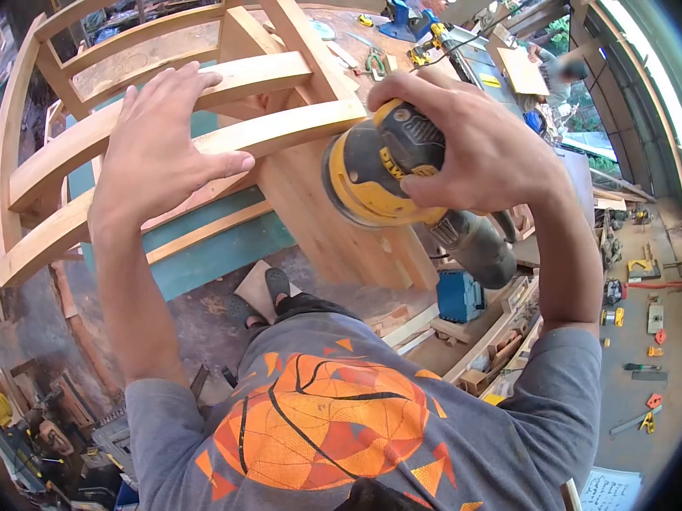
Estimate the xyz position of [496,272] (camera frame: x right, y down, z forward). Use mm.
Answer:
(186, 20, 275)

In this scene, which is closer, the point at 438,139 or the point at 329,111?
the point at 438,139

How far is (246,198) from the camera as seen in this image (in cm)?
63.0

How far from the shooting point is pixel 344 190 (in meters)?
0.248

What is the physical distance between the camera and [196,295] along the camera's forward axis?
1.317 metres

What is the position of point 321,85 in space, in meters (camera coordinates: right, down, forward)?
(-0.019, -0.186, 0.243)

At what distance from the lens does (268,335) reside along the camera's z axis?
513 millimetres

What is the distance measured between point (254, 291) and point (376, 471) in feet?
4.005

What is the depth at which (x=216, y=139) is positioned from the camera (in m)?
0.188

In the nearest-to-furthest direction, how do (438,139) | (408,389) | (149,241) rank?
(438,139) < (408,389) < (149,241)

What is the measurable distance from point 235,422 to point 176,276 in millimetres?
462

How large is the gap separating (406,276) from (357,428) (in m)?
0.223

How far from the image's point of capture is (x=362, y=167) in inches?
8.81

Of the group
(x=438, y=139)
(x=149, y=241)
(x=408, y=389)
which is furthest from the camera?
(x=149, y=241)

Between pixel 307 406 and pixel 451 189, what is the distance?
0.229 metres

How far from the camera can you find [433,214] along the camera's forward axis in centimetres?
26.2

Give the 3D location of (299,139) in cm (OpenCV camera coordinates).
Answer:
(-3.8, -11.1, 23.1)

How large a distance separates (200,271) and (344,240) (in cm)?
38.3

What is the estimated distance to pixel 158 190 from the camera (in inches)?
5.30

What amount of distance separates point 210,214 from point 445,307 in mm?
1861

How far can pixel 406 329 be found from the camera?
1917 mm

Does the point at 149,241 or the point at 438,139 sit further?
the point at 149,241

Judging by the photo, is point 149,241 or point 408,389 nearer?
point 408,389
